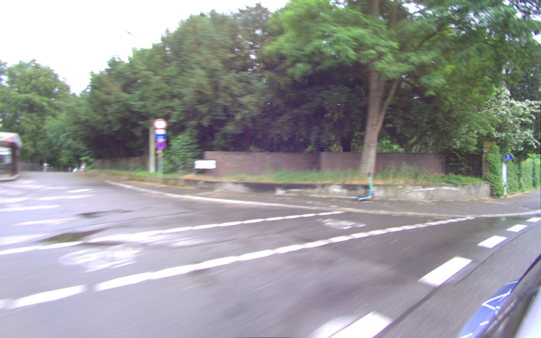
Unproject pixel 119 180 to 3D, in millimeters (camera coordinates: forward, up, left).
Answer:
(21229, -1081, 11191)

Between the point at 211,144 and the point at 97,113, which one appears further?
the point at 97,113

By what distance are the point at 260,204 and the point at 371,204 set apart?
173 inches

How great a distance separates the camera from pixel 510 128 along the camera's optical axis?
651 inches

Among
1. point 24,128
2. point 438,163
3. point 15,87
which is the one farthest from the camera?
point 15,87

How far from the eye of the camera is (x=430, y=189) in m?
13.6

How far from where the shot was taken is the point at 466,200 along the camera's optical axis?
547 inches

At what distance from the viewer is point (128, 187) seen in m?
16.5

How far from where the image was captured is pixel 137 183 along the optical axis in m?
17.7

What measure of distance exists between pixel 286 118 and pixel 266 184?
3.74m

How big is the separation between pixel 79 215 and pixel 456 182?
16.3m

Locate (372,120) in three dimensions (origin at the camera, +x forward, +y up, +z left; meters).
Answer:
(13.79, 2.16, -5.20)

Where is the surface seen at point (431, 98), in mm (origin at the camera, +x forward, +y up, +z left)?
(15200, 3514, -8957)

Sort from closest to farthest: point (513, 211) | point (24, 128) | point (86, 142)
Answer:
point (513, 211), point (86, 142), point (24, 128)

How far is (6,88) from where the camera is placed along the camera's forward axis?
1743 inches

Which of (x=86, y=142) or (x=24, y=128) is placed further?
(x=24, y=128)

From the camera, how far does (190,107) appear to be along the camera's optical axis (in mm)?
16737

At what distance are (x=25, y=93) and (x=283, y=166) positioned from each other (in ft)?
163

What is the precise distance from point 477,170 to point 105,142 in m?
38.9

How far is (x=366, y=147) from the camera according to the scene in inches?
548

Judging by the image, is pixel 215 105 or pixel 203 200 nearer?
pixel 203 200

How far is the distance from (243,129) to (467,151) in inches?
559

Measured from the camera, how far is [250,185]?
1368cm
